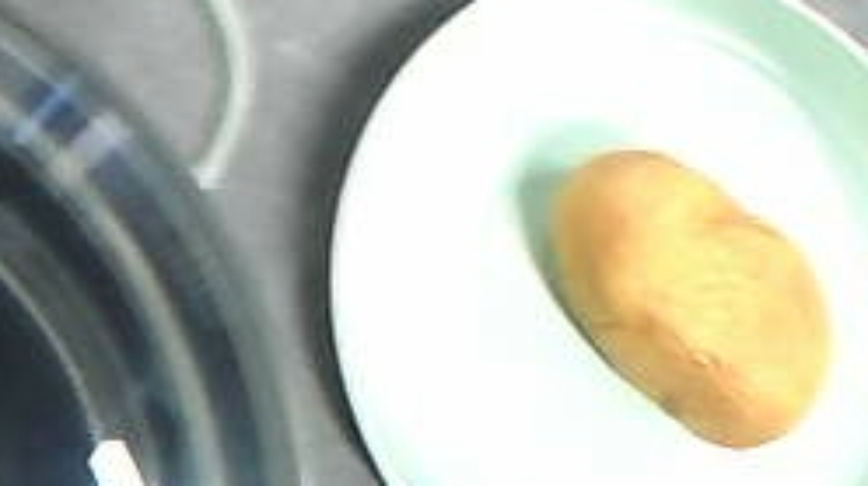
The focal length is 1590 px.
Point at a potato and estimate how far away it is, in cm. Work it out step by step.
Location: (691, 295)
Edge pixels: (561, 192), (813, 393)
Apparent size = sqrt((813 - 561)^2 + (393 - 192)^2) = 322 px
Physical size ≈ 9.0 cm
Distance from the camera = focal length * physical size / apparent size = 1590 * 9.0 / 322 = 44.4 cm
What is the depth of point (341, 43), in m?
0.463
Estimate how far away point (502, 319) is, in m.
0.464
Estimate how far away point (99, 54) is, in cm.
43.3
